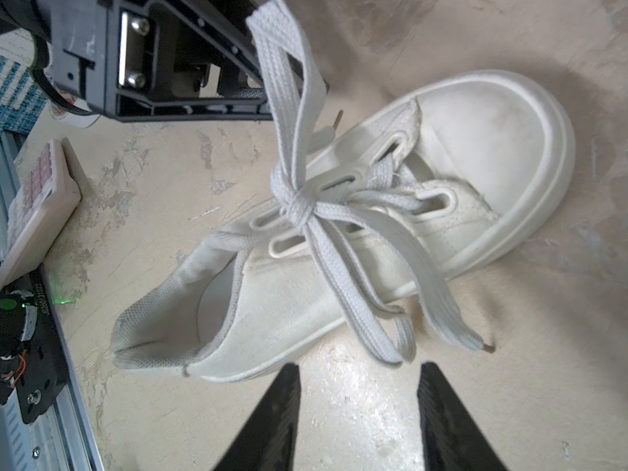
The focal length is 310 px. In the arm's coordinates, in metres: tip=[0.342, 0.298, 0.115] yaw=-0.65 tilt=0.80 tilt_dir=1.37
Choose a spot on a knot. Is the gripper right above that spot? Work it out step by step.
Knot: at (300, 209)
Spot straight below the gripper: (425, 337)
Offset right in the image ≈ -0.033 m
Offset up in the image ≈ 0.058 m
Image right, in the arm's axes = (cos(yaw), sin(yaw)) = (cos(-0.65), sin(-0.65)) = (0.796, -0.605)
Image up, in the arm's axes = (-sin(yaw), cos(yaw)) = (0.605, 0.796)
Move = offset right · image right + offset up · image up = -0.033 · (0.796, -0.605) + 0.058 · (0.605, 0.796) = (0.009, 0.066) m
Target = tip + move = (0.342, 0.298) + (0.009, 0.066) = (0.351, 0.364) m
Length of the move = √(0.009² + 0.066²) = 0.067 m
Lined up (within 0.02 m)? 0.067 ≥ 0.02, so no
